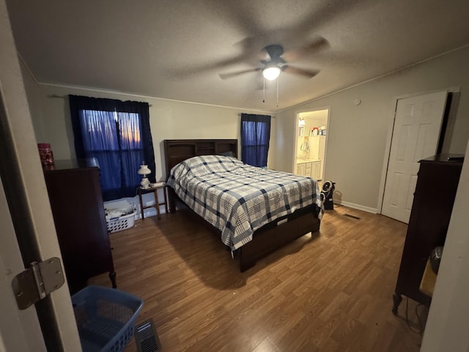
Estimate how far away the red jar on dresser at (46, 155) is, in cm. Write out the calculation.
Endpoints: (43, 142), (48, 165)
Physical span ≈ 17.7 cm
Span in pixels = √((48 - 43)² + (165 - 142)²) = 24 px
Focal length ≈ 180 px
Distance = focal length · physical span / span in pixels = 180 · 17.7 / 24 = 132.8 cm
